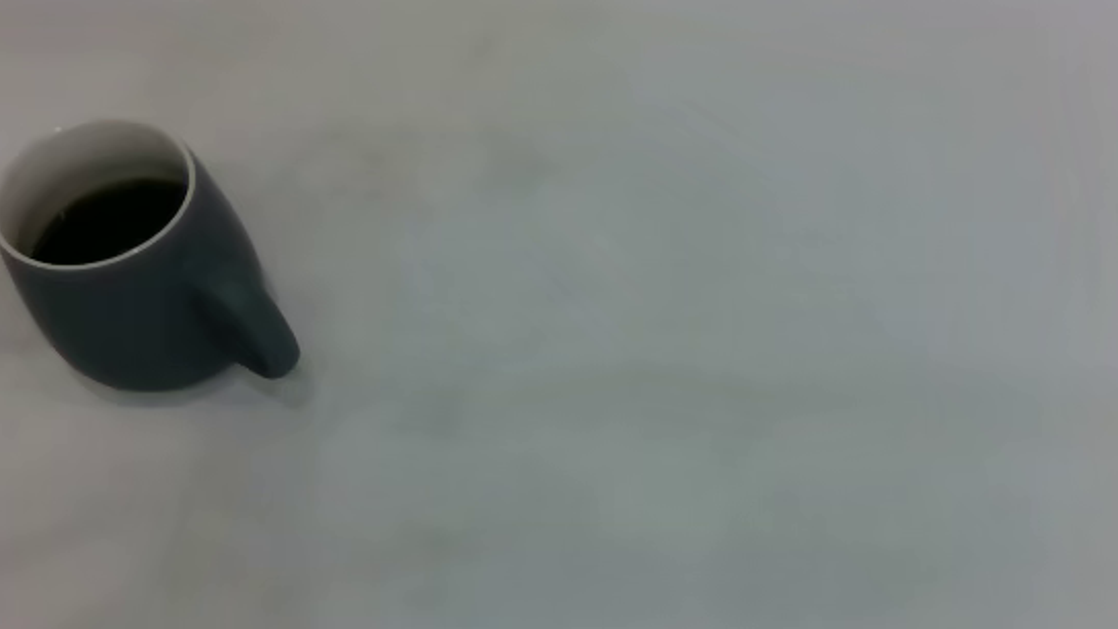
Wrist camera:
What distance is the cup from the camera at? About 48.7 cm.
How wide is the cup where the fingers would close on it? About 9.1 cm.
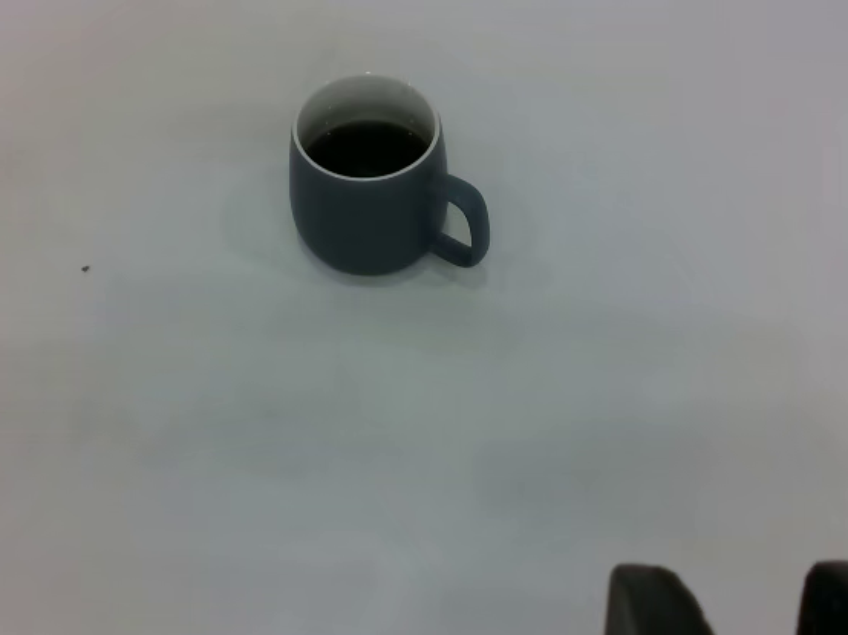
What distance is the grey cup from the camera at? About 50.2 cm.
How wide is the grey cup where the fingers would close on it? About 9.0 cm.
